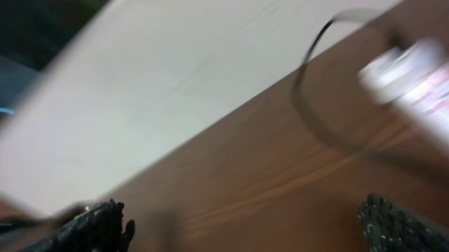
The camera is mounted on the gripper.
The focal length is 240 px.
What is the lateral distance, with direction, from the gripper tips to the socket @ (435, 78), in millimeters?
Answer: 220 millimeters right
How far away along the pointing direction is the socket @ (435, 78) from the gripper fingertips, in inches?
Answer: 7.7 inches
